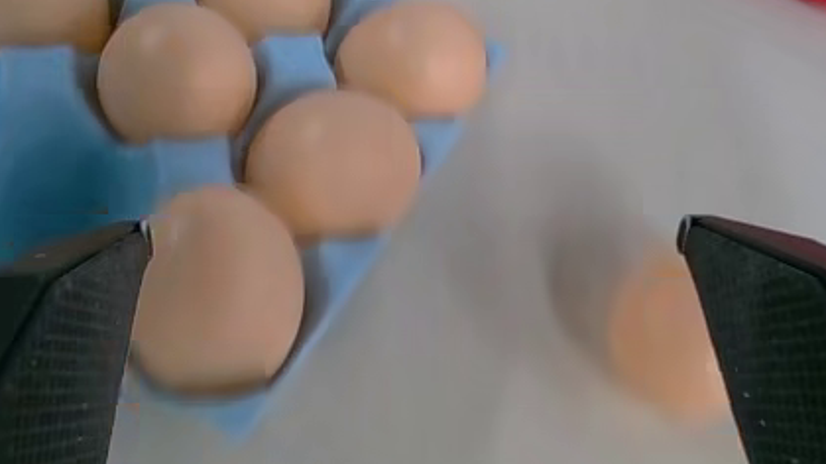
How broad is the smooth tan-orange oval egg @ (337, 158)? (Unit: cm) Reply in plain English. In reality, the smooth tan-orange oval egg @ (337, 158) is 4.0 cm wide.
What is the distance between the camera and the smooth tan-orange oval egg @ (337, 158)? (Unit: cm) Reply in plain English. From where the picture was taken, the smooth tan-orange oval egg @ (337, 158) is about 17.0 cm away.
